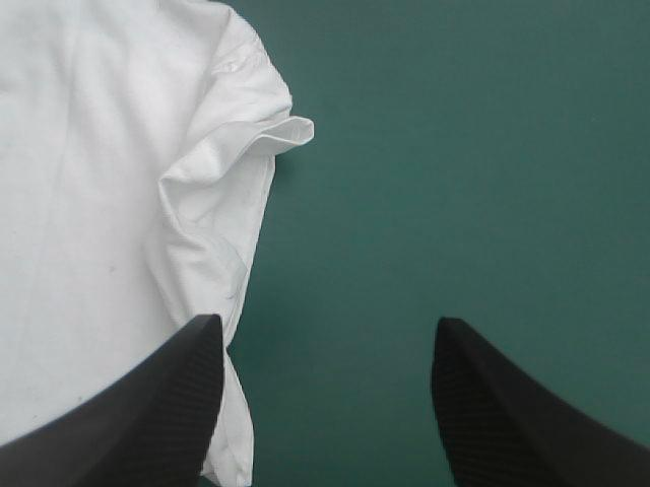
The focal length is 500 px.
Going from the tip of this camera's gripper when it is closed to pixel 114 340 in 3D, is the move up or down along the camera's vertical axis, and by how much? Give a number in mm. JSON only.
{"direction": "down", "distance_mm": 43}

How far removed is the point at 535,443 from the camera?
7.0 centimetres

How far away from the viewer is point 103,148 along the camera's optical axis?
32.9 centimetres

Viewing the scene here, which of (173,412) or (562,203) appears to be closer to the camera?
(173,412)

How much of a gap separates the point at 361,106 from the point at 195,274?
0.17 m

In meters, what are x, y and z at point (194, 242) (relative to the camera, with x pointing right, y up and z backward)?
(-0.071, -0.013, -0.276)

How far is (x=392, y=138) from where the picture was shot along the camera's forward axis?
0.37 metres

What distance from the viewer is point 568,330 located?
0.37m

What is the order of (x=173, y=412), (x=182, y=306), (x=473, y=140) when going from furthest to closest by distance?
(x=473, y=140)
(x=182, y=306)
(x=173, y=412)

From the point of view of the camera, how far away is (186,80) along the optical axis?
0.34 metres

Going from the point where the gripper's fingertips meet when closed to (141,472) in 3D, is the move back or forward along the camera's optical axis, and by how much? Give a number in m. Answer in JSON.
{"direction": "back", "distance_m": 0.050}

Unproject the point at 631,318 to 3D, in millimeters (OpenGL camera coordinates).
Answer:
(232, -74, -382)

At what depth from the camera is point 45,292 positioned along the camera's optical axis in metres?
0.31

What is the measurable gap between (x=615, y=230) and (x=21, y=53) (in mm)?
439

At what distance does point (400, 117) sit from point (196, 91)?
0.479 feet

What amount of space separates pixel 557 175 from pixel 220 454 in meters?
0.31

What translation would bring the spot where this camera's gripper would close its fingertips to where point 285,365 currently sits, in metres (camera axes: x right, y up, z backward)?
(-0.027, -0.066, -0.214)

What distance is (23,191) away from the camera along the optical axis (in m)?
0.32

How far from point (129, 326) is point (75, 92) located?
15.6 centimetres

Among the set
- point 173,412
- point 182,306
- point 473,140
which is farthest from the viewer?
point 473,140

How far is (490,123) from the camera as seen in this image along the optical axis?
0.38m

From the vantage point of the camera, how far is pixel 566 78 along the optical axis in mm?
395

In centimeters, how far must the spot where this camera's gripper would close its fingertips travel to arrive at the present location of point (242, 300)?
21.9

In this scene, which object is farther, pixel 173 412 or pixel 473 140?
pixel 473 140

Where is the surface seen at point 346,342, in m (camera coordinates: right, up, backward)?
(0.016, -0.084, -0.345)
